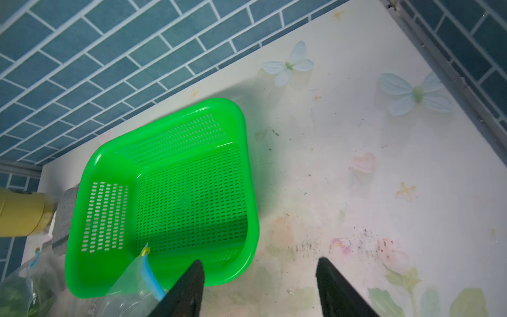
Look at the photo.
- claw tip to the green basket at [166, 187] distance: 382 mm
